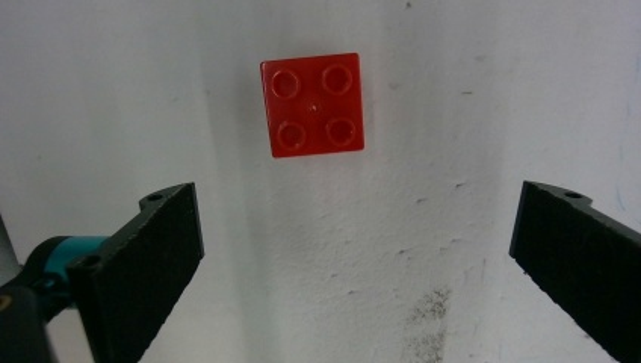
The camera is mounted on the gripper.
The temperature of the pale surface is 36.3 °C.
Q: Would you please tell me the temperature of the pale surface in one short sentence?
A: The pale surface is at 36.3 °C.
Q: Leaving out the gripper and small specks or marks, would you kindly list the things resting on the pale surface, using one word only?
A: Brick
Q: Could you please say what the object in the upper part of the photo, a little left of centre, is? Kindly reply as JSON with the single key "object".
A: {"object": "red toy brick"}
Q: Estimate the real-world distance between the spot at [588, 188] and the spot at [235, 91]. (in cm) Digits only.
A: 17.5
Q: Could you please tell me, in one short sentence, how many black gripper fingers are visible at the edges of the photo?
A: There are two black gripper fingers visible.
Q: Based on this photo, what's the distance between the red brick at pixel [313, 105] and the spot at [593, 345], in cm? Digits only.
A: 21.4
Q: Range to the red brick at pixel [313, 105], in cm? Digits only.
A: 10.4
